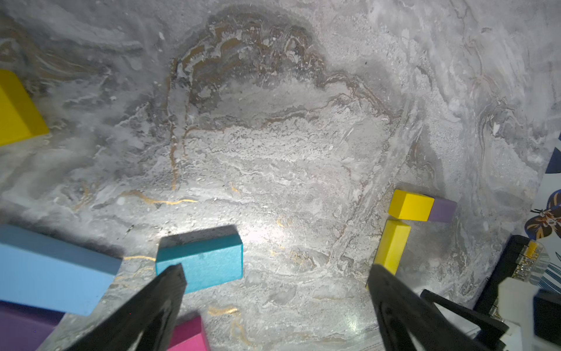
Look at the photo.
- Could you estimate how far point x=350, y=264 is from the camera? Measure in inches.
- approx. 9.1 inches
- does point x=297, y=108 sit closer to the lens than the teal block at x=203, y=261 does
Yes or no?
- no
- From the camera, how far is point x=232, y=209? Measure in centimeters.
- approx. 15.8 centimeters
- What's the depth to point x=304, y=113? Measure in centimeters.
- approx. 16.7 centimeters
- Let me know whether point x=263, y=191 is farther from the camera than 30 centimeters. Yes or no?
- no
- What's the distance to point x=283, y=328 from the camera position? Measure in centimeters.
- approx. 20.8 centimeters
